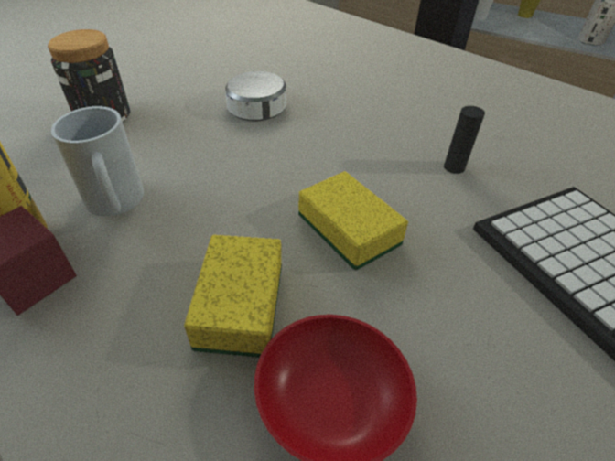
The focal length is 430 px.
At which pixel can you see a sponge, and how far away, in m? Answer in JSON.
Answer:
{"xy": [351, 219], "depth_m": 0.406}

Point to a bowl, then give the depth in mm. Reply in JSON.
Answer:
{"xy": [335, 391], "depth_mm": 320}

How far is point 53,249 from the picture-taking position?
355 millimetres

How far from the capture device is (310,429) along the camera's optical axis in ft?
0.982

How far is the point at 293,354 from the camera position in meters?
0.332

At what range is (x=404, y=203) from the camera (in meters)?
0.474

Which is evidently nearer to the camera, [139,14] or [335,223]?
[335,223]

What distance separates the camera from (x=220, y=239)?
378 mm

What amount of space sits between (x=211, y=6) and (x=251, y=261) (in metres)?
0.756

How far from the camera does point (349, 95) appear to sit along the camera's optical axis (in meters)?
0.640

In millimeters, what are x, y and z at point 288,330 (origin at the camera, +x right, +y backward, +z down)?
(-15, -329, 77)

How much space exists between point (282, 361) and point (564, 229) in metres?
0.301

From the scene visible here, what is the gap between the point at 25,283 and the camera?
1.139ft

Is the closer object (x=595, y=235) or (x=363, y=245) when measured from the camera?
(x=363, y=245)

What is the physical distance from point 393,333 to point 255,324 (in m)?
0.117

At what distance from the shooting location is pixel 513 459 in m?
0.297

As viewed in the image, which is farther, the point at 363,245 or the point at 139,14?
the point at 139,14

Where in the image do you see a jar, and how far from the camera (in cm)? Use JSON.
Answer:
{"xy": [88, 71], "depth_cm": 50.3}

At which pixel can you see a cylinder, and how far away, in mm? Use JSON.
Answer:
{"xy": [463, 139], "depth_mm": 480}

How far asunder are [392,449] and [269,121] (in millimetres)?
438

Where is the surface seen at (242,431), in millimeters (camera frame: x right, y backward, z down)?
(-46, -300, 141)
